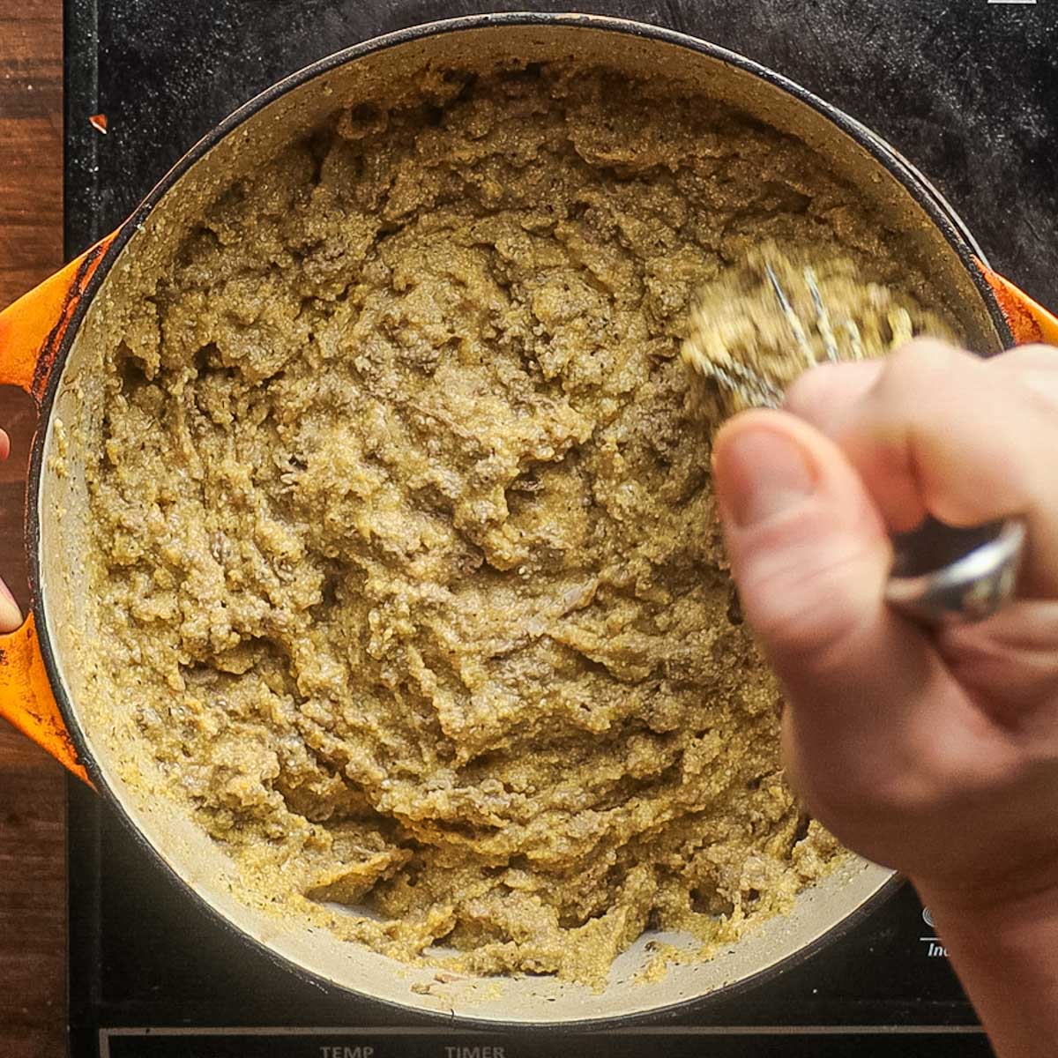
Operator: I'm wondering whether the metal whisk handle at (x=956, y=570) is less wide than 6 centimeters. Reply YES or NO.
Robot: YES
Operator: open gripper how much for the whisk at (x=835, y=329) in centimeters? Number only.
Robot: 6.1
Operator: Could you tell me the width of the cream-colored pot interior in centimeters? Number only.
Robot: 25.9
Operator: Could you figure out which of the cream-colored pot interior and the metal whisk handle at (x=956, y=570) is farther away?
Robot: cream-colored pot interior
Operator: Range to the whisk at (x=835, y=329) in centimeters? Number only.
Robot: 43.9
Operator: How far does the metal whisk handle at (x=956, y=570) sit from the cream-colored pot interior at (x=83, y=425) in centimeters? Number only.
Robot: 27.0
